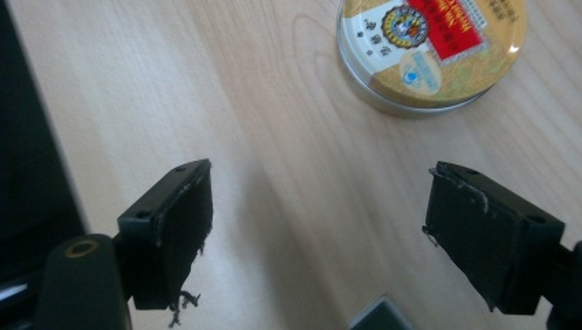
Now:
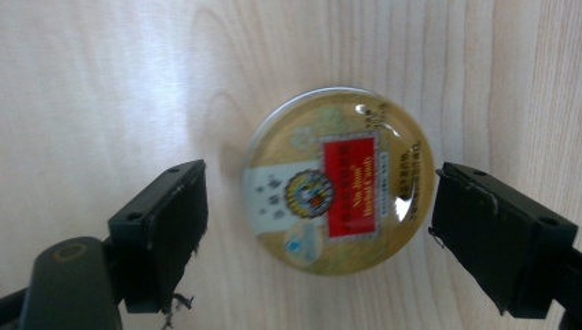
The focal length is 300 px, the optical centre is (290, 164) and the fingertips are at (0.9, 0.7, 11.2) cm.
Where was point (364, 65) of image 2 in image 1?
out of view
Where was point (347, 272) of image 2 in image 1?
[478, 90]
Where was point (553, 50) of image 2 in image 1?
out of view
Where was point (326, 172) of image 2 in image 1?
[411, 4]
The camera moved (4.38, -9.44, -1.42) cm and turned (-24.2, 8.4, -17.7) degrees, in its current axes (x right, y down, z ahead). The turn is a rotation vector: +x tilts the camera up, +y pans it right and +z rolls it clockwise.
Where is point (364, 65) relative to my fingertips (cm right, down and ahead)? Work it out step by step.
In image 1: out of view, so can't triangulate
Depth ≈ 11.9 cm
Right of the camera = (x - centre x) × depth / focal length = (364 - 290) × 11.9 / 300 = 2.9 cm
Down from the camera = (y - centre y) × depth / focal length = (65 - 164) × 11.9 / 300 = -3.9 cm
Offset = (right, down, depth) - fingertips = (2.9, -3.9, 11.9) - (0.9, 0.7, 11.2) = (2.0, -4.6, 0.7) cm
Between the fingers? no
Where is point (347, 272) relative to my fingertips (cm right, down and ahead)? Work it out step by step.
In image 1: (478, 90)
Lens distortion: small
With the camera's turn undone = (478, 90) rotated by (24.2, -8.4, 17.7) degrees = (481, 13)
Parallax in y = 13 - 272 = -259 px
Pixels from centre = 13 - 164 = -151 px
Depth = (focal length × move down - pixels from centre × move ahead) / parallax = (300 × (-9.44) - (-151) × (-1.42)) / (-259) = (-2832 - 214.42) / (-259) = -3046.42 / (-259) = 11.8 cm
Right of the camera = (x - centre x) × depth / focal length = (347 - 290) × 11.8 / 300 = 2.2 cm
Down from the camera = (y - centre y) × depth / focal length = (272 - 164) × 11.8 / 300 = 4.2 cm
Offset = (right, down, depth) - fingertips = (2.2, 4.2, 11.8) - (0.9, 0.7, 11.2) = (1.3, 3.5, 0.6) cm
Between the fingers? no
